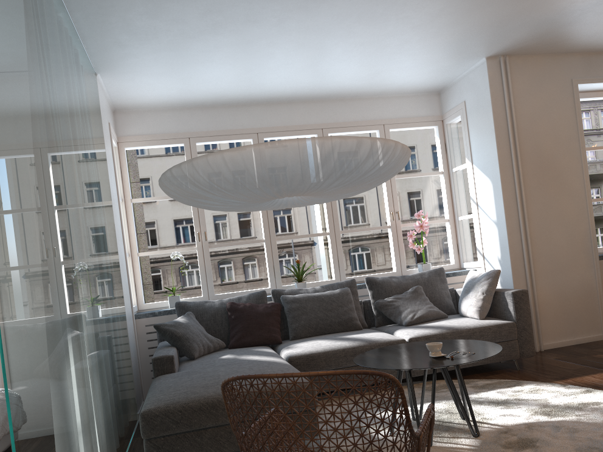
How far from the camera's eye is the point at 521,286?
501cm

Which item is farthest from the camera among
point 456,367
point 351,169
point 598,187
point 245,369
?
point 598,187

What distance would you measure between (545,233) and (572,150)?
86 centimetres

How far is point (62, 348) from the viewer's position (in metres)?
2.14

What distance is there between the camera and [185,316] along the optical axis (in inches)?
177

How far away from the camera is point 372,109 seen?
5898 mm

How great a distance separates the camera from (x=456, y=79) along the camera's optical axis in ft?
18.7

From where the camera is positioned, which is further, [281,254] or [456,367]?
[281,254]

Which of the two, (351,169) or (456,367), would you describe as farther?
(456,367)

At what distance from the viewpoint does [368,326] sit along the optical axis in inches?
199

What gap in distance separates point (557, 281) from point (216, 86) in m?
3.69

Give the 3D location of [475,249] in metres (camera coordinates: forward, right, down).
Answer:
(47.93, 15.55, 2.10)

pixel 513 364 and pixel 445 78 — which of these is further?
pixel 445 78

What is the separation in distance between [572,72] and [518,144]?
96 cm

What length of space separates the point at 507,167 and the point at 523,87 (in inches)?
31.1

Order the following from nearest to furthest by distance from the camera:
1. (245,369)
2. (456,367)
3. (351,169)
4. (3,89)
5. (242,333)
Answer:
(3,89)
(351,169)
(456,367)
(245,369)
(242,333)

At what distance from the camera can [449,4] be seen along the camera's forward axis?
13.0ft

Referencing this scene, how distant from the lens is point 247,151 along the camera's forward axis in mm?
2512

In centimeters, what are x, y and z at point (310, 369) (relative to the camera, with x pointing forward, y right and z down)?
(394, 7, 107)

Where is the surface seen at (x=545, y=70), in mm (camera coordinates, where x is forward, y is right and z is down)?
(5271, 2337, -1480)

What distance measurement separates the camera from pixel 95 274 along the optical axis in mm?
3136

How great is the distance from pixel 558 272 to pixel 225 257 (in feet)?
185

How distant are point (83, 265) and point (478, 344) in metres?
2.27
